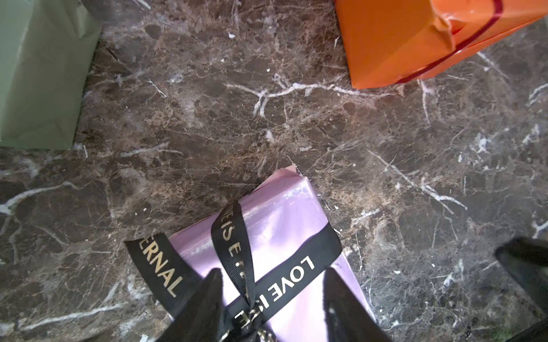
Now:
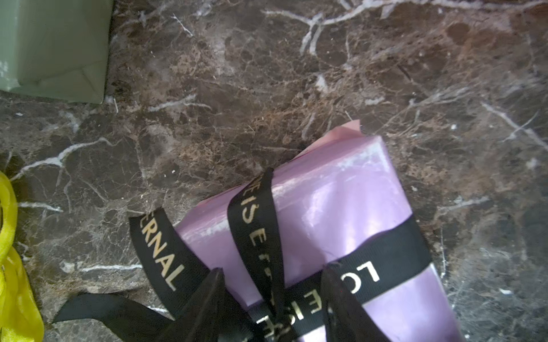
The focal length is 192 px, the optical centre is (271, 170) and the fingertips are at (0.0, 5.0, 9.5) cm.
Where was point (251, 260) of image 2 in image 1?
[230, 267]
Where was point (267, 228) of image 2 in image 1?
[241, 242]
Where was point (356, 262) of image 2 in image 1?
[299, 258]
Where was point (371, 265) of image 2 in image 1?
[308, 258]
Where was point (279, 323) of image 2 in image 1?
[253, 310]
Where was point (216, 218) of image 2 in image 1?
[202, 240]
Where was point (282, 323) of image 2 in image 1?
[254, 309]
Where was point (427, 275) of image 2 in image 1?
[341, 260]
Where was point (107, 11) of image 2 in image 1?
[84, 72]
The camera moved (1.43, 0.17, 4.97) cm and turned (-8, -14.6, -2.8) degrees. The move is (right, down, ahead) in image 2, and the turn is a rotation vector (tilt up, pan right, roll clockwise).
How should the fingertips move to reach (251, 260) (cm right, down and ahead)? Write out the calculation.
Match in image 1: (230, 267)
Lens distortion: small, but non-square pixels can throw off triangulation
Estimated depth ≈ 9.4 cm
Right of the camera ≈ -1.0 cm
Down from the camera ≈ 4.1 cm
From the fingertips = (right, down, depth) − fingertips = (-1.0, 4.1, 9.4) − (0.0, 5.0, 9.5) = (-1.0, -0.9, -0.1) cm
If I closed now, would that point be between the fingertips? yes
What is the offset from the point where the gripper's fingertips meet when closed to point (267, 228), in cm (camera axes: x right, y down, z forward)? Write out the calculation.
Match in image 1: (241, 242)
Lens distortion: small
Corrected for the turn = (241, 242) rotated by (8, 14.6, 2.8) degrees = (288, 212)
Disparity in x = 288 − 267 = 21 px
Pixels from centre = 288 − 271 = 17 px
Depth = (focal length × move right − pixels from centre × move ahead) ÷ disparity = (192 × 1.43 − 17 × 4.97) ÷ 21 = (274.56 − 84.49) ÷ 21 = 190.07 ÷ 21 = 9.1 cm
Right of the camera = (x − centre x) × depth ÷ focal length = (267 − 271) × 9.1 ÷ 192 = -0.2 cm
Down from the camera = (y − centre y) × depth ÷ focal length = (228 − 170) × 9.1 ÷ 192 = 2.7 cm
From the fingertips = (right, down, depth) − fingertips = (-0.2, 2.7, 9.1) − (0.0, 5.0, 9.5) = (-0.2, -2.3, -0.4) cm
If I closed now, would that point be between the fingertips? no
